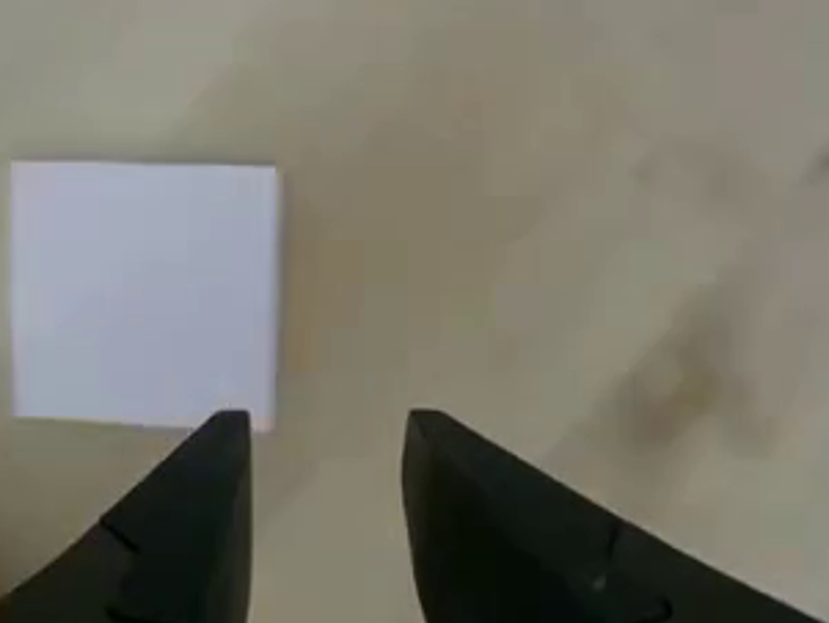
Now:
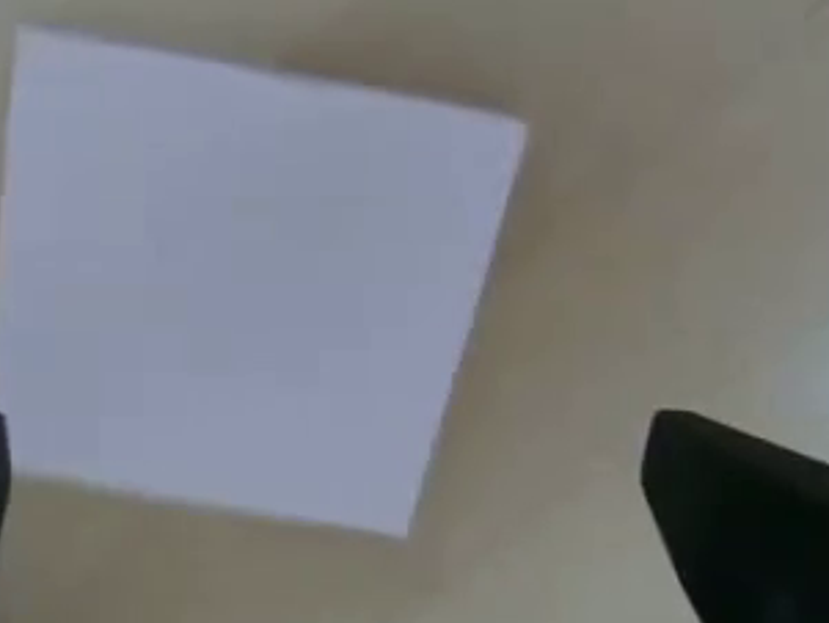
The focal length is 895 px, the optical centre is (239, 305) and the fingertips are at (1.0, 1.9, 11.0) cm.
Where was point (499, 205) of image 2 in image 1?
[272, 223]
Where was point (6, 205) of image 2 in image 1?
[13, 262]
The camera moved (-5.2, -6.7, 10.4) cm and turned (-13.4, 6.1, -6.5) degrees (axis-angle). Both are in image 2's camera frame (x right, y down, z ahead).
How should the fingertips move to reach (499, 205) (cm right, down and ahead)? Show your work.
In image 1: (272, 223)
Lens distortion: small
With the camera's turn undone = (272, 223) rotated by (13.4, -6.1, 6.5) degrees = (198, 2)
Shift in x = 198 − 499 = -301 px
Pixels from centre = 198 − 239 = -41 px
Depth = (focal length × move right − pixels from centre × move ahead) ÷ shift = (895 × (-5.2) − (-41) × 10.4) ÷ (-301) = (-4654 − (-426.4)) ÷ (-301) = -4227.6 ÷ (-301) = 14.0 cm
Right of the camera = (x − centre x) × depth ÷ focal length = (499 − 239) × 14.0 ÷ 895 = 4.1 cm
Down from the camera = (y − centre y) × depth ÷ focal length = (205 − 305) × 14.0 ÷ 895 = -1.6 cm
From the fingertips = (right, down, depth) − fingertips = (4.1, -1.6, 14.0) − (1.0, 1.9, 11.0) = (3.1, -3.5, 3.0) cm
Would the fingertips close on that exact spot? no
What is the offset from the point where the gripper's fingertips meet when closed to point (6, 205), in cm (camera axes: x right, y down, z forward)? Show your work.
In image 1: (13, 262)
Lens distortion: small
With the camera's turn undone = (13, 262) rotated by (13.4, -6.1, 6.5) degrees = (-85, 7)
Shift in y = 7 − 205 = -198 px
Pixels from centre = 7 − 305 = -298 px
Depth = (focal length × move down − pixels from centre × move ahead) ÷ shift = (895 × (-6.7) − (-298) × 10.4) ÷ (-198) = (-5996.5 − (-3099.2)) ÷ (-198) = -2897.3 ÷ (-198) = 14.6 cm
Right of the camera = (x − centre x) × depth ÷ focal length = (6 − 239) × 14.6 ÷ 895 = -3.8 cm
Down from the camera = (y − centre y) × depth ÷ focal length = (205 − 305) × 14.6 ÷ 895 = -1.6 cm
From the fingertips = (right, down, depth) − fingertips = (-3.8, -1.6, 14.6) − (1.0, 1.9, 11.0) = (-4.8, -3.5, 3.6) cm
Would the fingertips close on that exact spot? no
